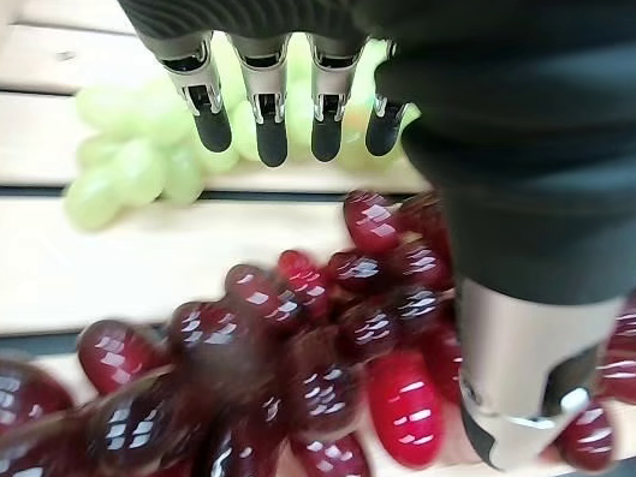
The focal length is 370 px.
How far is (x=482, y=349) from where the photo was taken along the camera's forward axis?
0.263 feet

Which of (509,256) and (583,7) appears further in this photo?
(509,256)

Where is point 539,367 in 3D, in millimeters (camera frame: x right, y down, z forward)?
(45, 26, 75)

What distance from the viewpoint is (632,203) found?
53mm

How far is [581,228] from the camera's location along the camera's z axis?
5.7 cm

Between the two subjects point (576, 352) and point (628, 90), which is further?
point (576, 352)

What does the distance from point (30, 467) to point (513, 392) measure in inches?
4.72

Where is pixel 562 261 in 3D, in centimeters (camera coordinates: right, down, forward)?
(4.0, 0.4, 6.1)

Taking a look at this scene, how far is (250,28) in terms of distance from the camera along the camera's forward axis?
82 millimetres

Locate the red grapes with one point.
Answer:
(281, 380)

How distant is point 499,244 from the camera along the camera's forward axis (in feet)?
0.213

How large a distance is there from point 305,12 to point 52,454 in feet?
0.403

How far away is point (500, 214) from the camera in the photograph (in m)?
0.061

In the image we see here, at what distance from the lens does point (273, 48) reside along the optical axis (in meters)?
0.123

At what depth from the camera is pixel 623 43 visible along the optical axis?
0.044 m

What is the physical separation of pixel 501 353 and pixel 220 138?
0.433ft

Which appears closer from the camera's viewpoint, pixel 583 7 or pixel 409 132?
pixel 583 7

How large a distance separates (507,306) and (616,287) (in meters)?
0.017
